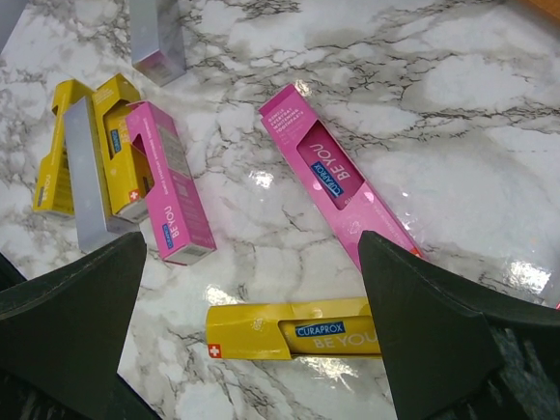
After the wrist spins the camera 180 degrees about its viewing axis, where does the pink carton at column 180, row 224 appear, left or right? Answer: right
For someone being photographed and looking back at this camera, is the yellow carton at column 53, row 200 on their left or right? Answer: right
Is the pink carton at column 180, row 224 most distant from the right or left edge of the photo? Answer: right
